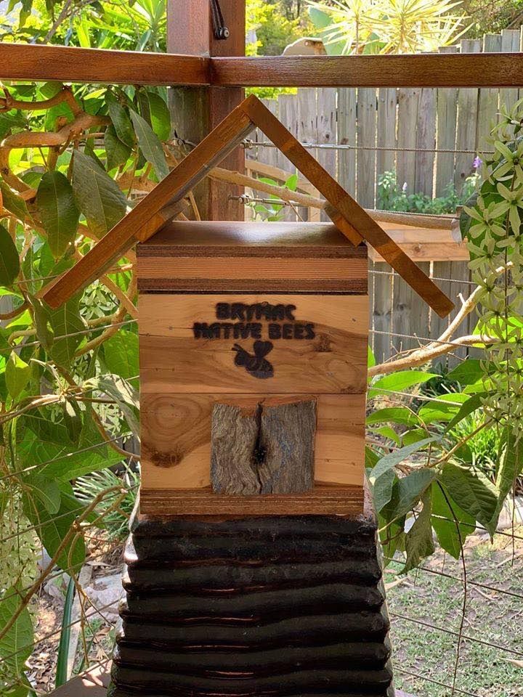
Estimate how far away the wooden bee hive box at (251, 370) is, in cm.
78.4
